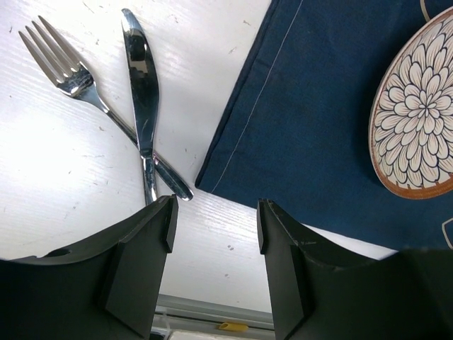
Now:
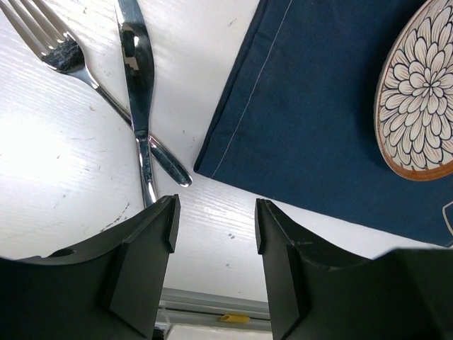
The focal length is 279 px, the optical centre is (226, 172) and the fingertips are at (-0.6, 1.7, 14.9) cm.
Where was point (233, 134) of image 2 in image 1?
[232, 152]
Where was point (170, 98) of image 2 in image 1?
[173, 119]
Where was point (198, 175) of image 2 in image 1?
[199, 190]
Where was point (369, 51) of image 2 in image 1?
[365, 74]
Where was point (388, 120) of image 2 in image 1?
[384, 140]
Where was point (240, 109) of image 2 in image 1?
[239, 129]
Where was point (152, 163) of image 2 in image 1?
[156, 179]
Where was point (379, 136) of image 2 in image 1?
[373, 156]
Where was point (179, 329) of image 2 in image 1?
[179, 335]
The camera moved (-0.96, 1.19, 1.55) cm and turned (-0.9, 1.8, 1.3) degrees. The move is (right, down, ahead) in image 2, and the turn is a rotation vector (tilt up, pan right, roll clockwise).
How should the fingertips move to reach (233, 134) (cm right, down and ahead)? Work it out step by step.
Same point in image 1: (232, 152)
Lens distortion: small
Corrected for the turn = (232, 152) rotated by (0.9, -1.8, -1.3) degrees = (223, 148)
Shift in y = 148 - 134 = 14 px
Pixels from centre = 148 - 172 = -24 px
Depth = (focal length * move down - pixels from centre * move ahead) / shift = (279 * 1.19 - (-24) * 1.55) / 14 = (332.01 - (-37.2)) / 14 = 369.21 / 14 = 26.4 cm
Right of the camera = (x - centre x) * depth / focal length = (233 - 226) * 26.4 / 279 = 0.7 cm
Down from the camera = (y - centre y) * depth / focal length = (134 - 172) * 26.4 / 279 = -3.6 cm
Offset = (right, down, depth) - fingertips = (0.7, -3.6, 26.4) - (-0.6, 1.7, 14.9) = (1.3, -5.3, 11.5) cm
Between the fingers? no
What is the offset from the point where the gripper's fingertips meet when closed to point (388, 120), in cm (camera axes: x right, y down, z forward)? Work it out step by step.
Same point in image 1: (384, 140)
Lens distortion: small
Corrected for the turn = (384, 140) rotated by (0.9, -1.8, -1.3) degrees = (372, 133)
Shift in x = 372 - 388 = -16 px
Pixels from centre = 372 - 226 = 146 px
Depth = (focal length * move right - pixels from centre * move ahead) / shift = (279 * (-0.96) - 146 * 1.55) / (-16) = (-267.84 - 226.3) / (-16) = -494.14 / (-16) = 30.9 cm
Right of the camera ~ 18.1 cm
Down from the camera ~ -5.8 cm
Offset = (right, down, depth) - fingertips = (18.1, -5.8, 30.9) - (-0.6, 1.7, 14.9) = (18.7, -7.5, 16.0) cm
Between the fingers? no
